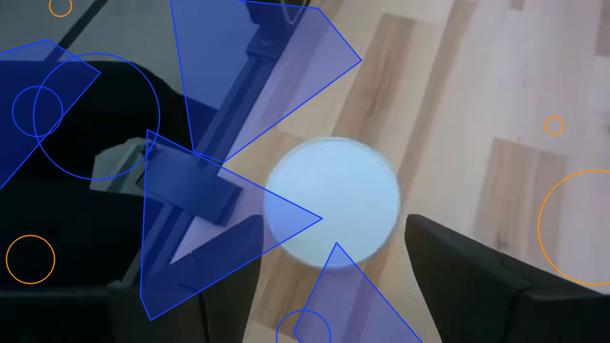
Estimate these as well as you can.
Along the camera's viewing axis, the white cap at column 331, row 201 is 4 inches out.
